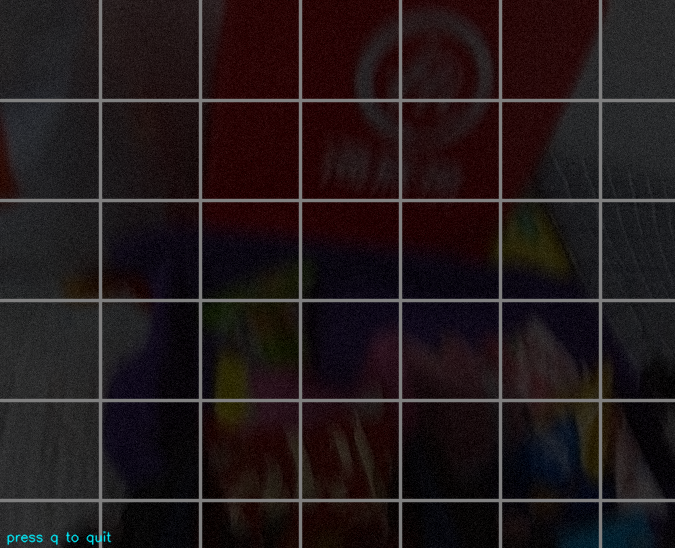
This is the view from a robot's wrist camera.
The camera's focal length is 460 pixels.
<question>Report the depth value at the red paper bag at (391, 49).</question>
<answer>~23.1 cm</answer>
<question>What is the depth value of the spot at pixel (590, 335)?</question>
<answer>~33.1 cm</answer>
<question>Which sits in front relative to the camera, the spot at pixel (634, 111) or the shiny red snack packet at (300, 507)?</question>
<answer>the shiny red snack packet at (300, 507)</answer>
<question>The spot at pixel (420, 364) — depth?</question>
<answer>~20.7 cm</answer>
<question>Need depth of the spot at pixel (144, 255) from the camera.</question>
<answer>~24.9 cm</answer>
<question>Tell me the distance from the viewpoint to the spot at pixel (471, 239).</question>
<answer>~34.4 cm</answer>
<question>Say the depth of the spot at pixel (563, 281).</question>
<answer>~36.2 cm</answer>
